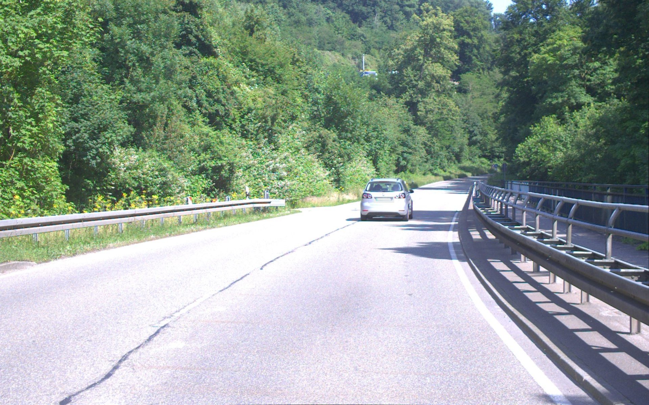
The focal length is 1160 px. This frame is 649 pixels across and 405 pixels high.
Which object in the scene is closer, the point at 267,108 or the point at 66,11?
the point at 66,11

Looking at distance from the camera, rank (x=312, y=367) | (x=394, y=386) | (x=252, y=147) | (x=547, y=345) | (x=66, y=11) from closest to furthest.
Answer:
(x=394, y=386), (x=312, y=367), (x=547, y=345), (x=66, y=11), (x=252, y=147)

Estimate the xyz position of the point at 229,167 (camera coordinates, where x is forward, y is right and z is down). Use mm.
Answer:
(55569, -4458, -1459)

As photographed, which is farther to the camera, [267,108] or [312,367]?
[267,108]

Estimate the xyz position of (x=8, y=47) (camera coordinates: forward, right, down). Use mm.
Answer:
(24780, -6716, -3207)

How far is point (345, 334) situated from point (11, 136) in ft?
66.7

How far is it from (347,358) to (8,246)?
35.5ft

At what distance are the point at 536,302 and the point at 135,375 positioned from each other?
6.23 metres

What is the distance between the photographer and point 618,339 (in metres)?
10.5

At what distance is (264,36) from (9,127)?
49.4m

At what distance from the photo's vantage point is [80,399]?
7.98 metres

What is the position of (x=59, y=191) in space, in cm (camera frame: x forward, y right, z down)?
(3017, -684, -18)

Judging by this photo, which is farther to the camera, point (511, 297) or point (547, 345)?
point (511, 297)

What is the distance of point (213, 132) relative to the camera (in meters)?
56.1

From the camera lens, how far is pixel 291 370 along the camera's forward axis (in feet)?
30.4

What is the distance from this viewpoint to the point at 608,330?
10983 millimetres

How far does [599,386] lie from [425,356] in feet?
6.82

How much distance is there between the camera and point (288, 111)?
66.6 metres

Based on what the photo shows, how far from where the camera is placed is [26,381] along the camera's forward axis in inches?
338

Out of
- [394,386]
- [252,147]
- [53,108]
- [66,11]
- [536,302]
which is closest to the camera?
[394,386]

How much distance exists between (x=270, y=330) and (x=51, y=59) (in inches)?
807

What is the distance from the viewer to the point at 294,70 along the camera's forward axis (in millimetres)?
76689

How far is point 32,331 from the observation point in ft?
36.8
